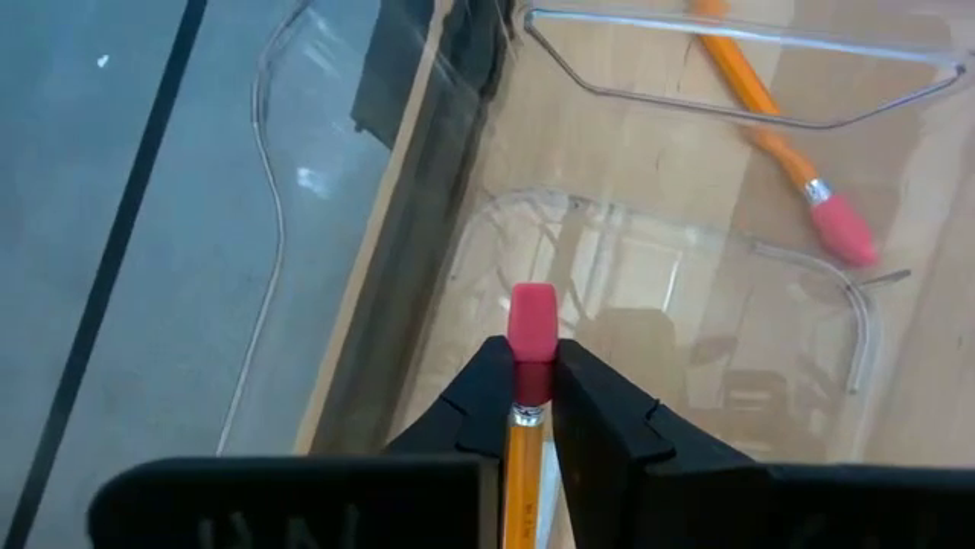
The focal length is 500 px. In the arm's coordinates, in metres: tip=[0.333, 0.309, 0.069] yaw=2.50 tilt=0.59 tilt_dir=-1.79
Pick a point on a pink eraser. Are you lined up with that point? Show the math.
Pink eraser: pixel (841, 226)
Where the gripper would land: (574, 367)
Error right in the image ≈ 0.089 m
Error up in the image ≈ 0.044 m
Image right, in the arm's axes = (cos(yaw), sin(yaw)) = (cos(2.50), sin(2.50)) = (-0.801, 0.598)
Image up, in the arm's axes = (-sin(yaw), cos(yaw)) = (-0.598, -0.801)
Move = error right × image right + error up × image up = 0.089 × (-0.801, 0.598) + 0.044 × (-0.598, -0.801) = (-0.098, 0.018) m
Target = tip + move = (0.333, 0.309) + (-0.098, 0.018) = (0.235, 0.327) m
Distance to move = √((-0.098)² + 0.018²) = 0.100 m
Lined up (within 0.02 m)? 0.100 ≥ 0.02, so no
